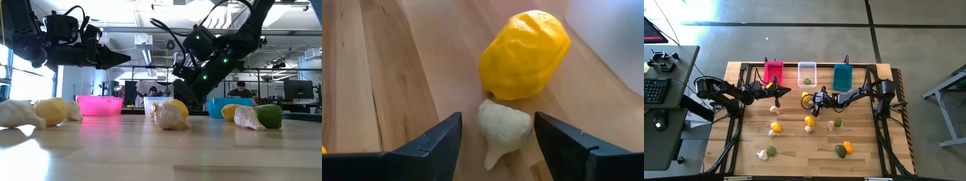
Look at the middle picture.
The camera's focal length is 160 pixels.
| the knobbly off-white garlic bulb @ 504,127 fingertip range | 1.7 centimetres |
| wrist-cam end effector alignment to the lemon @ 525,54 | right by 1.2 centimetres, up by 4.2 centimetres |
